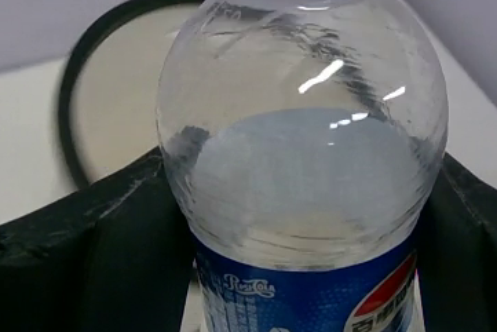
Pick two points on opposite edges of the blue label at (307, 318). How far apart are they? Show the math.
Real span ≈ 4.5 cm
Opposite edges: (207, 321), (409, 316)
Span in pixels = √((409 - 207)² + (321 - 316)²) = 202 px
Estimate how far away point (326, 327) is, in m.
0.106
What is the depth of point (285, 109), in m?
0.092
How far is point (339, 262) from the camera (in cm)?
9.7
